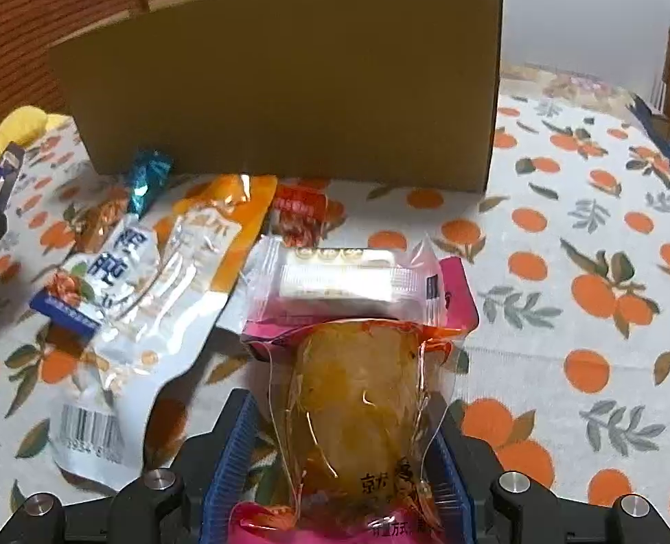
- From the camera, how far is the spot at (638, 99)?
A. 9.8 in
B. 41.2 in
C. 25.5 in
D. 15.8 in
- B.
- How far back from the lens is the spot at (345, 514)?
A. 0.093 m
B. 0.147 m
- A.
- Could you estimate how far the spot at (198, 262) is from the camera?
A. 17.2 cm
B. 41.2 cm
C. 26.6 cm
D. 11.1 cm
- A.
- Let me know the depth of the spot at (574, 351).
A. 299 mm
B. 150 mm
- B.
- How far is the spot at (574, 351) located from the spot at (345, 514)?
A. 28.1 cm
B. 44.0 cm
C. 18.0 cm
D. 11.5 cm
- D.
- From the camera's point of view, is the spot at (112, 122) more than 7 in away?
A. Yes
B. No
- A.
